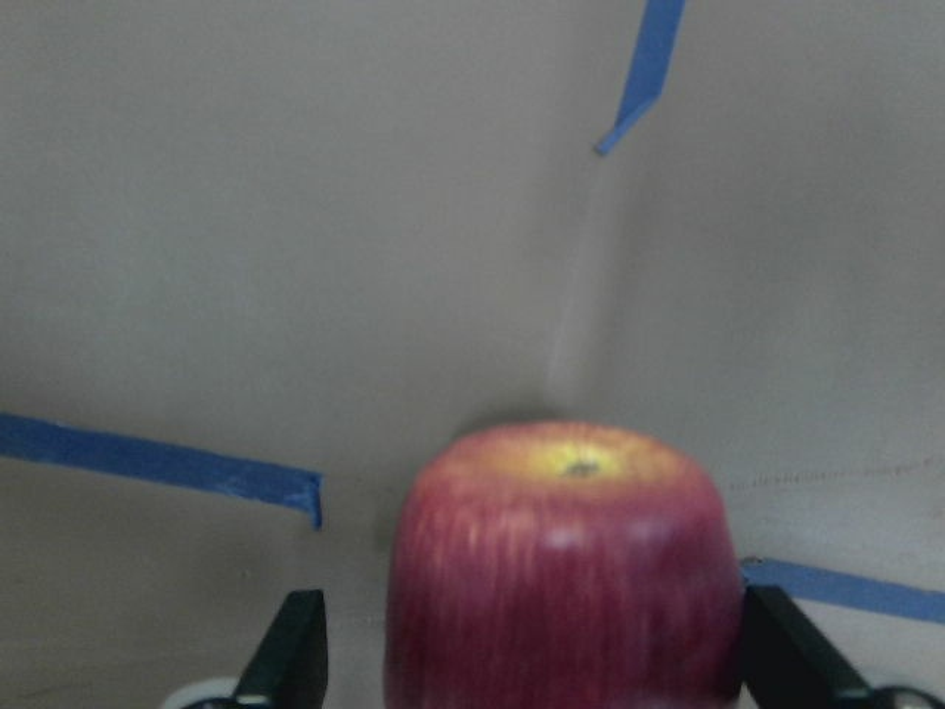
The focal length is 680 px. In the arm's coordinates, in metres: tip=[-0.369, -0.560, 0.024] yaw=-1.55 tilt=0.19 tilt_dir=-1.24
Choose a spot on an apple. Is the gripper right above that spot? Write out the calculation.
Apple: pixel (566, 576)
Spot straight below the gripper: (529, 602)
Error right in the image ≈ 0.001 m
Error up in the image ≈ 0.015 m
Image right, in the arm's axes = (cos(yaw), sin(yaw)) = (cos(-1.55), sin(-1.55)) = (0.021, -1.000)
Image up, in the arm's axes = (-sin(yaw), cos(yaw)) = (1.000, 0.021)
Move = error right × image right + error up × image up = 0.001 × (0.021, -1.000) + 0.015 × (1.000, 0.021) = (0.015, -0.001) m
Target = tip + move = (-0.369, -0.560) + (0.015, -0.001) = (-0.354, -0.561) m
Distance to move = √(0.015² + (-0.001)²) = 0.015 m
Lined up (within 0.02 m)? 0.015 < 0.02, so yes
